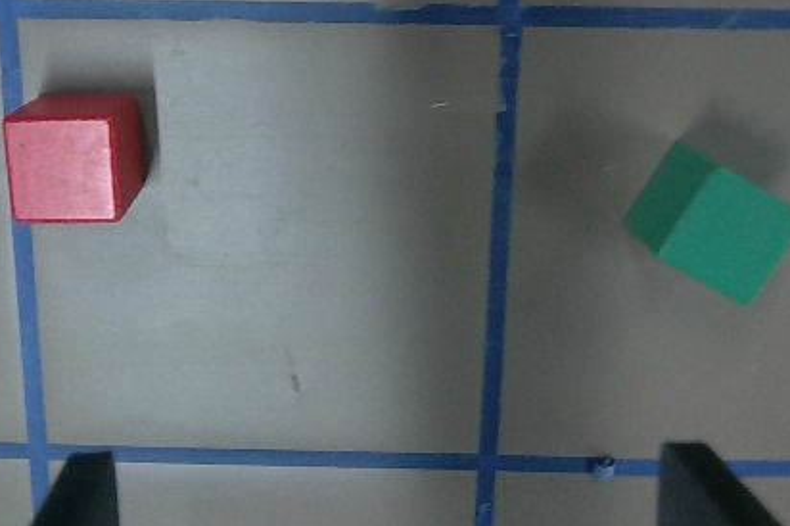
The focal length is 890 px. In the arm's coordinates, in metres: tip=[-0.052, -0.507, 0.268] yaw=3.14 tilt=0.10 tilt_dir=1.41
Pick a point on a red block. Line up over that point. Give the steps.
Red block: at (73, 148)
Where the gripper would land: (349, 147)
Gap right in the picture ~ -0.119 m
Gap up in the picture ~ 0.013 m
Picture right, in the arm's axes = (cos(yaw), sin(yaw)) = (cos(3.14), sin(3.14)) = (-1.000, 0.002)
Picture up, in the arm's axes = (-sin(yaw), cos(yaw)) = (-0.002, -1.000)
Move = gap right * picture right + gap up * picture up = -0.119 * (-1.000, 0.002) + 0.013 * (-0.002, -1.000) = (0.119, -0.013) m
New position = tip + move = (-0.052, -0.507) + (0.119, -0.013) = (0.067, -0.520) m
Distance to move = sqrt(0.119**2 + (-0.013)**2) = 0.120 m
Already lined up (within 0.02 m)? 0.120 >= 0.02, so no
